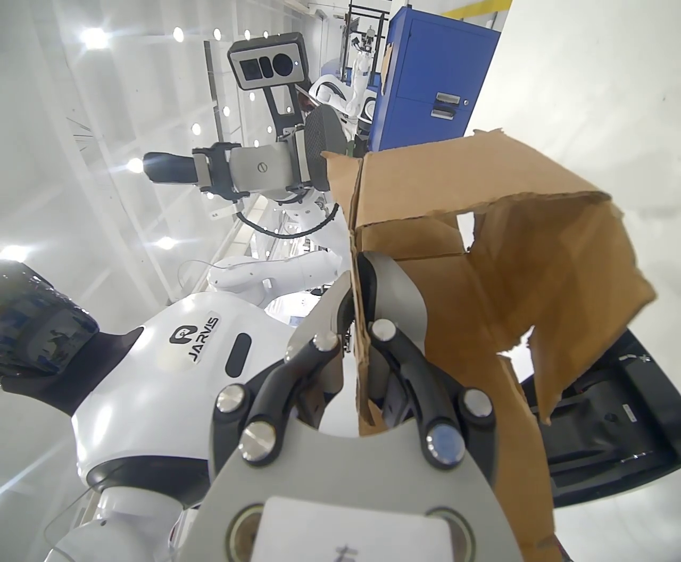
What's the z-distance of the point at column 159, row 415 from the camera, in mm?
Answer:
271 mm
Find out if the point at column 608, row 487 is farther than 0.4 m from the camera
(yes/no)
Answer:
yes
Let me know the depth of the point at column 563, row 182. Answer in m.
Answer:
0.083 m
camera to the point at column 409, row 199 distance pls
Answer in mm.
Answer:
95 mm
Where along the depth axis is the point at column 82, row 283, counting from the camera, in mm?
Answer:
2641 mm
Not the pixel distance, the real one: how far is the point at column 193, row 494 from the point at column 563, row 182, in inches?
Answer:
17.1 in
